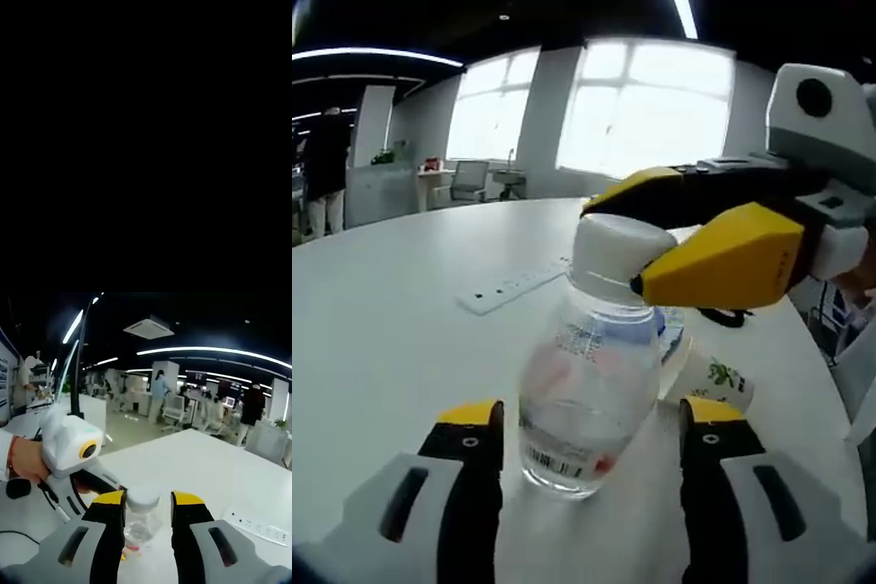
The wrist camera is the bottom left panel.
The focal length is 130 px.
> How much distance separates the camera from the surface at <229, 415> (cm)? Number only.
232.5
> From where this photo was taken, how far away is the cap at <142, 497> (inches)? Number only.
3.9
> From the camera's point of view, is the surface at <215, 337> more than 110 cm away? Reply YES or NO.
YES.
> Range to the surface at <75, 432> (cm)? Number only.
11.6
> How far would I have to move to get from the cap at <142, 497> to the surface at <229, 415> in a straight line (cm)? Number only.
291.7
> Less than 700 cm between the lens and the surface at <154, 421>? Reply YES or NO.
YES.
